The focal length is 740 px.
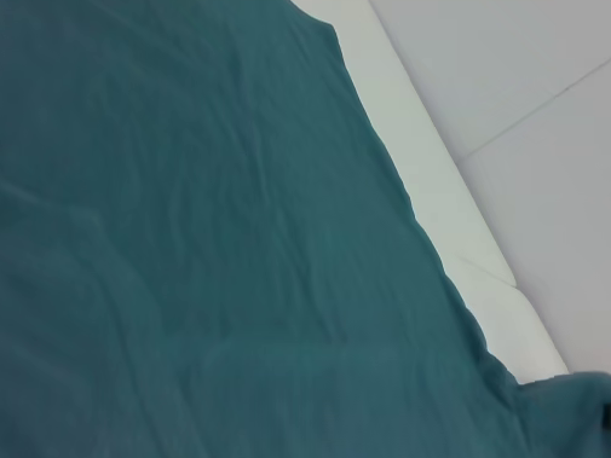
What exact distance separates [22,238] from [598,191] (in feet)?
2.471

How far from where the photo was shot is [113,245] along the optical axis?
299mm

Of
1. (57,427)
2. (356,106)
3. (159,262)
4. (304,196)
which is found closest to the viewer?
(57,427)

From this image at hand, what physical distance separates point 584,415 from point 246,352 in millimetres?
399

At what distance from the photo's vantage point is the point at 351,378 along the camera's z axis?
0.400 m

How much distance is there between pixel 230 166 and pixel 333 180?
141mm

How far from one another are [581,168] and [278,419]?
2.203 ft

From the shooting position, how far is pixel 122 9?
1.424ft

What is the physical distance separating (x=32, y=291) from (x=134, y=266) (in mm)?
59

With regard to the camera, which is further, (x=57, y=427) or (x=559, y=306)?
(x=559, y=306)

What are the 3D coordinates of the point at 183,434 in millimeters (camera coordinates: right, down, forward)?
(-45, 75, 272)

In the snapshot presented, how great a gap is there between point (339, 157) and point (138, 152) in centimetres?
26.2

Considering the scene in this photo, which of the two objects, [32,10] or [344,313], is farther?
[344,313]

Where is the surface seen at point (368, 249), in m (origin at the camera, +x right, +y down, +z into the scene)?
(0.045, 0.015, 0.531)

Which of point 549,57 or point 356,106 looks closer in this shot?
point 356,106

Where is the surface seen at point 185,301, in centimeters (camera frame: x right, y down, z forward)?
(-5.2, 3.1, 32.0)

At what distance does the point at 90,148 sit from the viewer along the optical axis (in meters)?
0.330

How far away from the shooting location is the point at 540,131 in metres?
0.925

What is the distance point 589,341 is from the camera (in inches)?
33.12

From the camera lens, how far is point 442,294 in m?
0.605

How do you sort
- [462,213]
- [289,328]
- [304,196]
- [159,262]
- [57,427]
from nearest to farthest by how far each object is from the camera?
[57,427] < [159,262] < [289,328] < [304,196] < [462,213]

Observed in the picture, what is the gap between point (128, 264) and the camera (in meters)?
0.300

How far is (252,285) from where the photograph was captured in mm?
373
